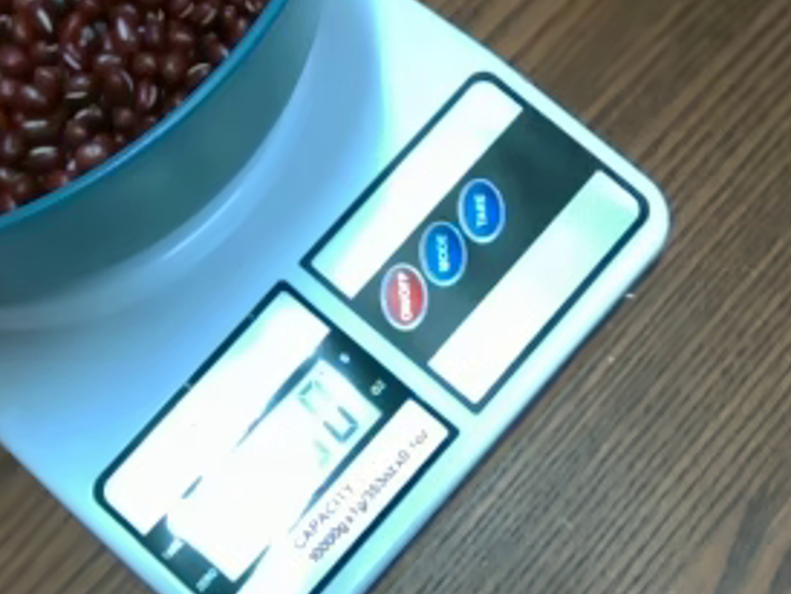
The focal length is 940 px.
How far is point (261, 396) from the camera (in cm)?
22.1
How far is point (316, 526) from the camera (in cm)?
21.5
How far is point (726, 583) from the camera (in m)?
0.220
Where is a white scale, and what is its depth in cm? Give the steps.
Location: (255, 399)
Edge pixels: (64, 501), (485, 50)
Size in the image = √((485 - 64)² + (501 - 50)²) = 617 px
Physical size ≈ 15.1 cm
Distance = focal length · physical size / size in the image = 940 · 15.1 / 617 = 23.0 cm
